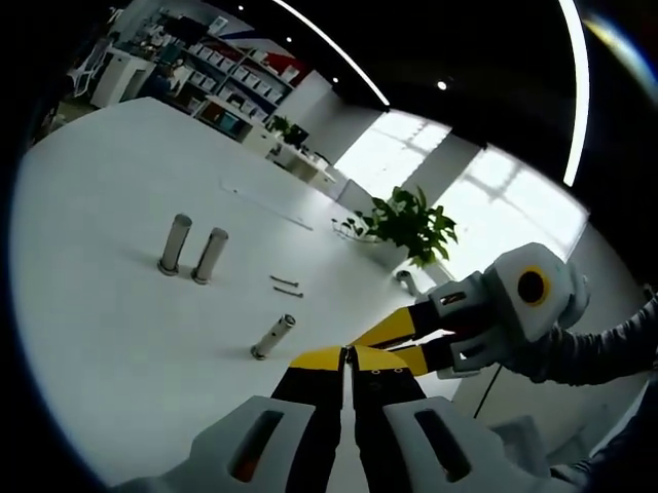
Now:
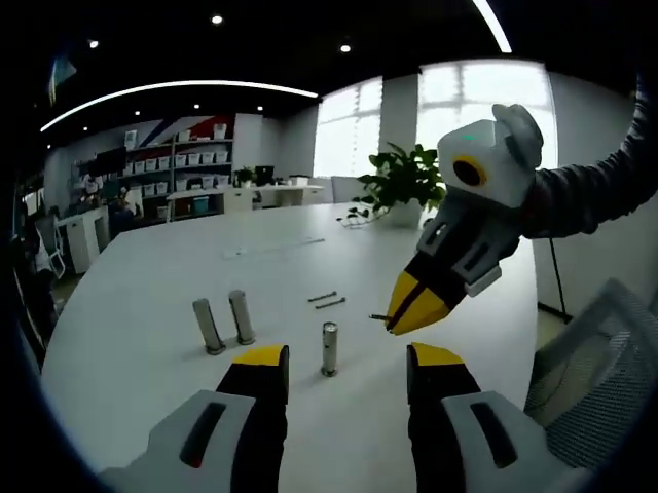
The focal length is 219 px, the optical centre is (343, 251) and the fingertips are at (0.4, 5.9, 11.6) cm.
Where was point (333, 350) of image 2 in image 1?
[276, 340]
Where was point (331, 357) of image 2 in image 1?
[269, 344]
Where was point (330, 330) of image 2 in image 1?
[288, 324]
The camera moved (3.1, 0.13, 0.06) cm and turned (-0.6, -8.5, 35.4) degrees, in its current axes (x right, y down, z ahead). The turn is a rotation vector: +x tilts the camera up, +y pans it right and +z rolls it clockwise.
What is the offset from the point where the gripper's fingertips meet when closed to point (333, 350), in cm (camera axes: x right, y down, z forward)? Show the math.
Same point in image 1: (276, 340)
Lens distortion: small
Without the rotation = (276, 340) rotated by (0.6, 8.5, -35.4) degrees = (370, 349)
Parallax in x = 370 - 333 = 37 px
Pixels from centre = 370 - 343 = 27 px
Depth = (focal length * move right - pixels from centre * move ahead) / parallax = (219 * 3.1 - 27 * 0.06) / 37 = (678.9 - 1.62) / 37 = 677.28 / 37 = 18.3 cm
Right of the camera ~ -0.9 cm
Down from the camera ~ 9.0 cm
From the fingertips = (right, down, depth) - fingertips = (-0.9, 9.0, 18.3) - (0.4, 5.9, 11.6) = (-1.3, 3.1, 6.7) cm
Between the fingers? no
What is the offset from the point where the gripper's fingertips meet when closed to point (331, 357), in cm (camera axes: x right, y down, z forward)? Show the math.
Same point in image 1: (269, 344)
Lens distortion: large, but it mostly cancels out here
Without the rotation = (269, 344) rotated by (0.6, 8.5, -35.4) degrees = (366, 355)
Parallax in x = 366 - 331 = 35 px
Pixels from centre = 366 - 343 = 23 px
Depth = (focal length * move right - pixels from centre * move ahead) / parallax = (219 * 3.1 - 23 * 0.06) / 35 = (678.9 - 1.38) / 35 = 677.52 / 35 = 19.4 cm
Right of the camera ~ -1.2 cm
Down from the camera ~ 10.3 cm
From the fingertips = (right, down, depth) - fingertips = (-1.2, 10.3, 19.4) - (0.4, 5.9, 11.6) = (-1.6, 4.4, 7.8) cm
Between the fingers? no
